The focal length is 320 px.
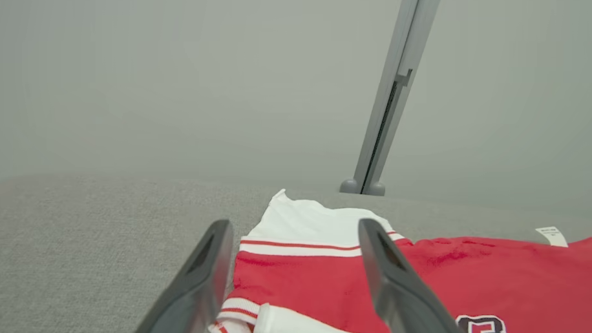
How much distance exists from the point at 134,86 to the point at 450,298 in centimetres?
65.4

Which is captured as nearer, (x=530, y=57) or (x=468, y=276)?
(x=468, y=276)

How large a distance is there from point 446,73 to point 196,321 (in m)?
0.731

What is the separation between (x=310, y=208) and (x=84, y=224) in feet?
0.722

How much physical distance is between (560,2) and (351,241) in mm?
706

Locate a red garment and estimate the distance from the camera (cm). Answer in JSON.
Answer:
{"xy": [470, 281], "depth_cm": 26.7}

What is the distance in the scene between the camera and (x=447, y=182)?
2.557 feet

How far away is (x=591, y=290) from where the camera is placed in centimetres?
27.3

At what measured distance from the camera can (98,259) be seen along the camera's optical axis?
0.799ft

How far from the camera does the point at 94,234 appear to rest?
273 mm

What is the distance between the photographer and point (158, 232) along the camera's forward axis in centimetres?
28.5

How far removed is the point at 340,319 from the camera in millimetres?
209

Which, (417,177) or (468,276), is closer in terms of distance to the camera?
(468,276)

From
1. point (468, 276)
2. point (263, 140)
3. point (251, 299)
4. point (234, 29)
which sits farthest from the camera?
point (263, 140)

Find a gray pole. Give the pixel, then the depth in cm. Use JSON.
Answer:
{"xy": [399, 81], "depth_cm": 68.4}

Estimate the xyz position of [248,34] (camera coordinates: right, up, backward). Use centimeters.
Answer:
(-8.9, 24.7, -62.5)

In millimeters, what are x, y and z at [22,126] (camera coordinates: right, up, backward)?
(-565, 84, -653)

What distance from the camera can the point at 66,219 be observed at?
0.949 ft

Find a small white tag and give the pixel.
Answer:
(551,236)

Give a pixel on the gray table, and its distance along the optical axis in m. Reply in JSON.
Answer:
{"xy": [31, 249], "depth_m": 0.247}

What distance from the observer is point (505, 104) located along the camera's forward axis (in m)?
0.708
